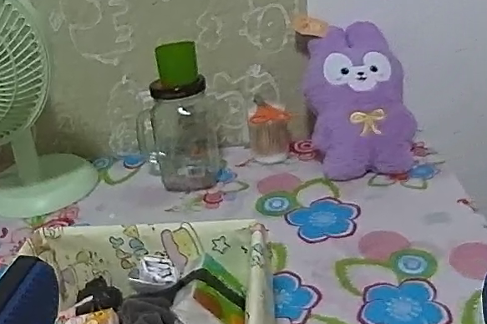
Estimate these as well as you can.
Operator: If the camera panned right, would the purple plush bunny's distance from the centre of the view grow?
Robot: No
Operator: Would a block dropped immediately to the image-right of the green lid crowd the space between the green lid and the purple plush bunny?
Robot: Yes
